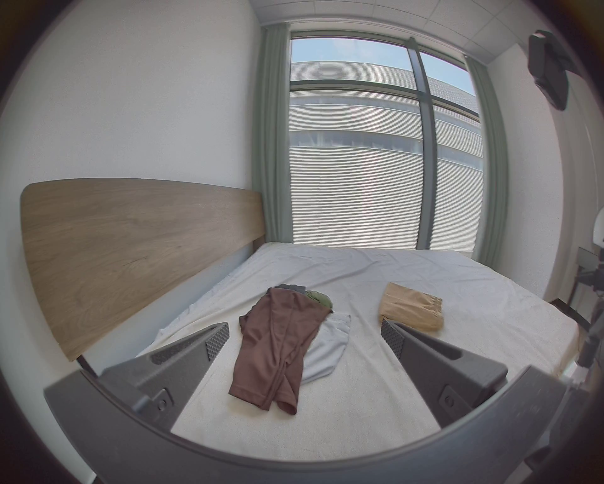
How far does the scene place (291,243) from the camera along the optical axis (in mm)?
1506

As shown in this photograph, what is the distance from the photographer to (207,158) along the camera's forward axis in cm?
74.8

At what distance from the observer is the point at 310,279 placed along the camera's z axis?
82.8cm

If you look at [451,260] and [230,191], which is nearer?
[230,191]

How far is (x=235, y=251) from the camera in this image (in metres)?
1.02

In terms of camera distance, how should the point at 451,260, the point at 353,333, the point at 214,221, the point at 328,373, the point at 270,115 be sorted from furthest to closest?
the point at 270,115
the point at 451,260
the point at 214,221
the point at 353,333
the point at 328,373

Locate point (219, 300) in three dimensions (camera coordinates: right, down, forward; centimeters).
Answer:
(-33.5, 23.6, 60.2)

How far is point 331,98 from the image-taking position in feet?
4.24

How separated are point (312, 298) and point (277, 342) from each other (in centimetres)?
23.9

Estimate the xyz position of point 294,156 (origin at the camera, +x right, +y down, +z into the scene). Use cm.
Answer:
(-7.0, -83.6, 146.8)

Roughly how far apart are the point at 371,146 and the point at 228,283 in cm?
165.0

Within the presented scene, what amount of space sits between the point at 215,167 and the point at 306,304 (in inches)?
34.66

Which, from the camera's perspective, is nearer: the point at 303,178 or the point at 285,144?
the point at 285,144

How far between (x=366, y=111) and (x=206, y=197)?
1.65 meters

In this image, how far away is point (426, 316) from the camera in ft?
1.47

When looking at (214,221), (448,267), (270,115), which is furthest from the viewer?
(270,115)

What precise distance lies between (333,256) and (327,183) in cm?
72.1

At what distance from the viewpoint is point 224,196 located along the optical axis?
0.87 meters

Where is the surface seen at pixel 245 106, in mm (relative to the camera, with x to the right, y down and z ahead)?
(-467, -1127, 1064)

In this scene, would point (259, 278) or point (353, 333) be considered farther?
point (259, 278)

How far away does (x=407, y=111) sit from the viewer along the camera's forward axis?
47.90 inches

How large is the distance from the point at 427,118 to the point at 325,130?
1.09 m

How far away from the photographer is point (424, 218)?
4.626ft
